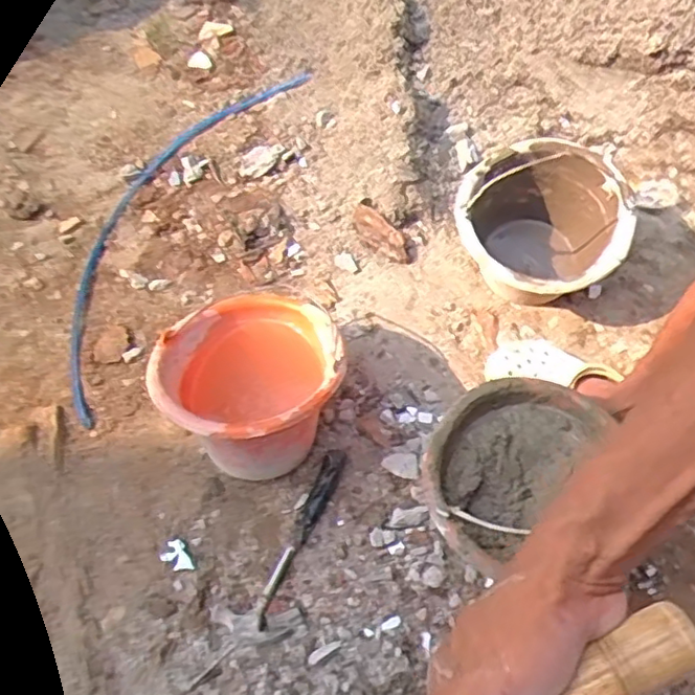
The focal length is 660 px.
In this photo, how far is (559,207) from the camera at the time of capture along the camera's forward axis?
3.518 feet

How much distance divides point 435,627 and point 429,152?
2.468 ft

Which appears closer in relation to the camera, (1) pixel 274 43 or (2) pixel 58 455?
(2) pixel 58 455

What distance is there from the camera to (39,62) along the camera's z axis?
4.371 feet

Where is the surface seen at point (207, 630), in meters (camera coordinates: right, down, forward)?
(-0.165, 0.334, 0.778)

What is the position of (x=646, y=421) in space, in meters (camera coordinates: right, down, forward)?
(0.145, 0.036, 0.319)

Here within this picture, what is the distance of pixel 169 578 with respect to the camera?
0.811m

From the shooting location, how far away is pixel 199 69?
137.0 centimetres

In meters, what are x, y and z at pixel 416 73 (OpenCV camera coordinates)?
(0.122, -0.488, 1.175)

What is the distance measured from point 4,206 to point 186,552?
2.405 feet

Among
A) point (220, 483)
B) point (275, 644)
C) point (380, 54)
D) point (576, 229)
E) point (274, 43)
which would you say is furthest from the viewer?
point (274, 43)

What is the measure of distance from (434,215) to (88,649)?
2.664 feet

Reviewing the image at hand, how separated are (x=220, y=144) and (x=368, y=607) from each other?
88.7 cm

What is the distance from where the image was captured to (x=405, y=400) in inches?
38.34

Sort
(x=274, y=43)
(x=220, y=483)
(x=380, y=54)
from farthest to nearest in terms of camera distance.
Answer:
(x=274, y=43)
(x=380, y=54)
(x=220, y=483)

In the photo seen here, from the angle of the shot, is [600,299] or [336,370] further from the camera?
[600,299]

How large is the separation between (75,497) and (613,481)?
74.3 centimetres

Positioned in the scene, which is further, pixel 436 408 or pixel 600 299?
pixel 600 299

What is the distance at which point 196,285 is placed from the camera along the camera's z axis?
43.77 inches

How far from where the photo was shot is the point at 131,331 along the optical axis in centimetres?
105.9

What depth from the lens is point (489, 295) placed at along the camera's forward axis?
1.070 metres

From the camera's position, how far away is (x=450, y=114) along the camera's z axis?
1171mm

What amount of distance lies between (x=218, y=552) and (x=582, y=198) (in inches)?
29.64
